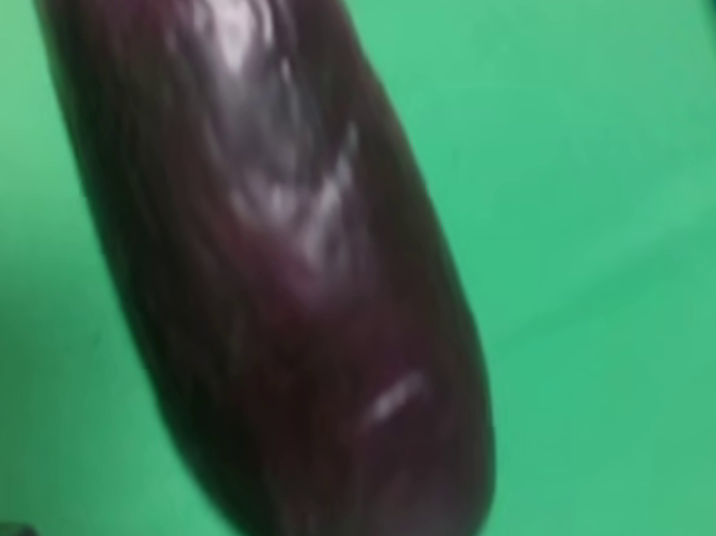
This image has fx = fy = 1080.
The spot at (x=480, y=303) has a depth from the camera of 37.6 centimetres.
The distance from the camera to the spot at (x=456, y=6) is 38.7 centimetres.
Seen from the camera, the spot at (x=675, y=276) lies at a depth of 40.1 centimetres.
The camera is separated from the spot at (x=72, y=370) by 33.3 centimetres.
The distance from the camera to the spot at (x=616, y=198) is 39.7 centimetres.
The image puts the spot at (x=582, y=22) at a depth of 40.1 centimetres.
